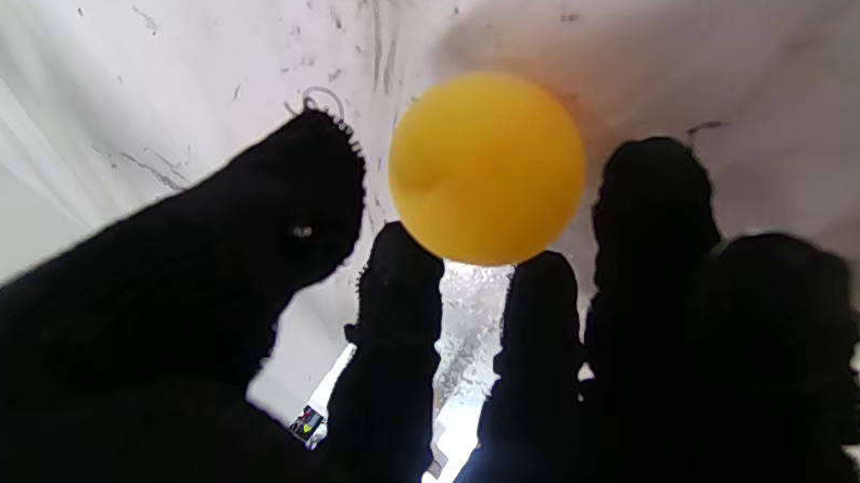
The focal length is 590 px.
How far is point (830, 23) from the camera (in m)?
0.084
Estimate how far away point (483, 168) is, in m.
0.107
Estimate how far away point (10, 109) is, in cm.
43.1
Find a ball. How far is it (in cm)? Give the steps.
Position in the image: (484, 143)
Opposite edges: (389, 169), (584, 169)
Size in the image = 584 - 389 = 195 px
True size: about 3.7 cm
Distance = focal length * true size / size in the image = 590 * 3.7 / 195 = 11.2 cm
